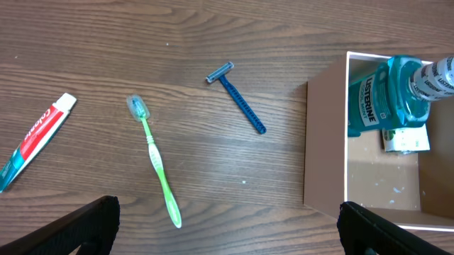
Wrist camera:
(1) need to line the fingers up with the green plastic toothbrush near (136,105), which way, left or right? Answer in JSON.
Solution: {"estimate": "left"}
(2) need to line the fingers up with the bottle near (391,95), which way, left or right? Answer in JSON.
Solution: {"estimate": "right"}
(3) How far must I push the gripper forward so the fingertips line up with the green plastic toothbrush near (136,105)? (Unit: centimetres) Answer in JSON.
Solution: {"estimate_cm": 21.3}
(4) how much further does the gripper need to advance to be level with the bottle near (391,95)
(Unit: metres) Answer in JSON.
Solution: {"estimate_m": 0.144}
